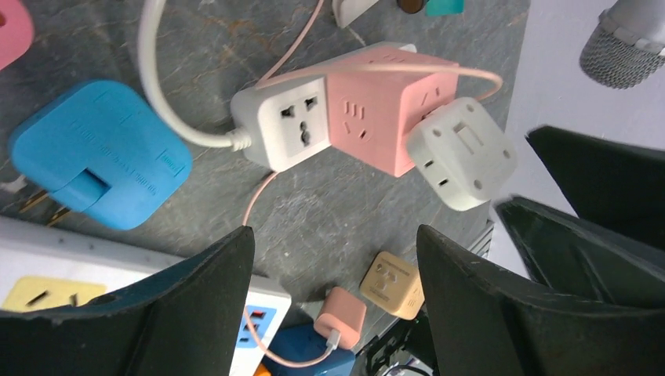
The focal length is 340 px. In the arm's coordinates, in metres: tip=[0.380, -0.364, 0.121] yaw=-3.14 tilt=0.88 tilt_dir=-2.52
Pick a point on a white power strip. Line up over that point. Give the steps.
White power strip: at (47, 252)
Where the gripper would land: (215, 170)
Offset right in the picture ≈ -0.093 m
Offset up in the picture ≈ -0.005 m
Picture right, in the arm's axes = (cos(yaw), sin(yaw)) = (cos(-3.14), sin(-3.14)) = (-1.000, -0.002)
Picture up, in the arm's axes = (-sin(yaw), cos(yaw)) = (0.002, -1.000)
Move = offset right * picture right + offset up * picture up = -0.093 * (-1.000, -0.002) + (-0.005) * (0.002, -1.000) = (0.093, 0.005) m
Target = tip + move = (0.380, -0.364) + (0.093, 0.005) = (0.473, -0.359) m
Length of the move = sqrt(0.093^2 + 0.005^2) = 0.093 m
Lined up before the move (within 0.02 m)? 0.093 >= 0.02, so no
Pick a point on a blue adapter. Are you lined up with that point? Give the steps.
Blue adapter: at (96, 149)
Where the gripper would land: (215, 170)
Offset right in the picture ≈ -0.063 m
Offset up in the picture ≈ 0.033 m
Picture right, in the arm's axes = (cos(yaw), sin(yaw)) = (cos(-3.14), sin(-3.14)) = (-1.000, -0.002)
Picture up, in the arm's axes = (-sin(yaw), cos(yaw)) = (0.002, -1.000)
Move = offset right * picture right + offset up * picture up = -0.063 * (-1.000, -0.002) + 0.033 * (0.002, -1.000) = (0.063, -0.033) m
Target = tip + move = (0.380, -0.364) + (0.063, -0.033) = (0.443, -0.397) m
Length of the move = sqrt(0.063^2 + (-0.033)^2) = 0.071 m
Lined up (within 0.02 m)? 0.071 >= 0.02, so no
